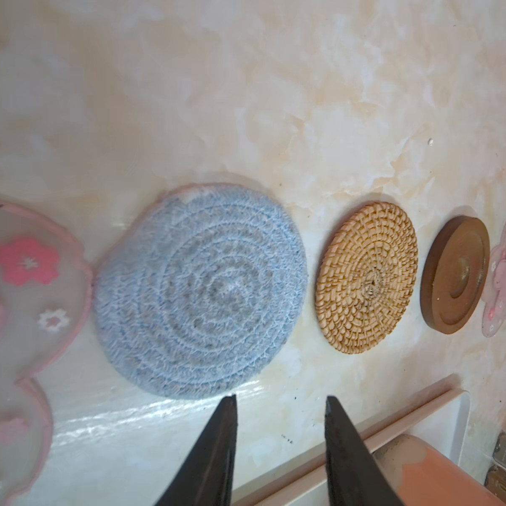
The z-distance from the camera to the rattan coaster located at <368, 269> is 8.1 inches.
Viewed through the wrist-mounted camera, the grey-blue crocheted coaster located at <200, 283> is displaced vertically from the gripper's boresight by 0.5 inches up.
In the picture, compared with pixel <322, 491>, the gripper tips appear higher.
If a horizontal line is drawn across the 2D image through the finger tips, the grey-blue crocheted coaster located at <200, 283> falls above it.
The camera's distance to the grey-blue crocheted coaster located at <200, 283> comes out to 5.4 inches.
